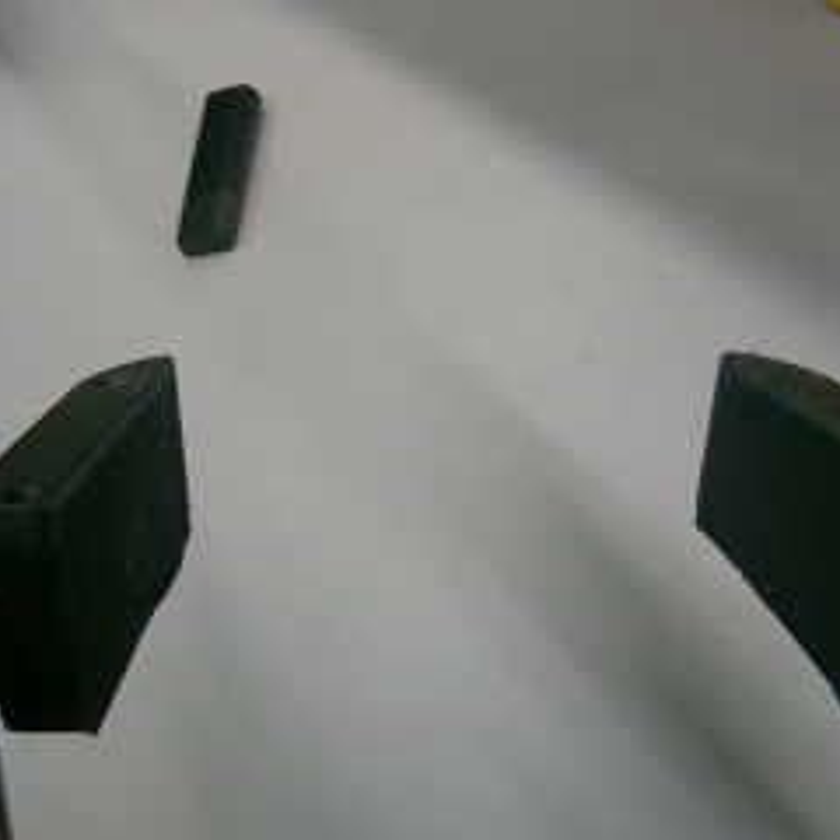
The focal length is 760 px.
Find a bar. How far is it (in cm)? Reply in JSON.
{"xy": [222, 169], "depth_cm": 22.1}
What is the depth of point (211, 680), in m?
0.153
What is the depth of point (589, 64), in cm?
21.0
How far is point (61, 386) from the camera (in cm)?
21.0
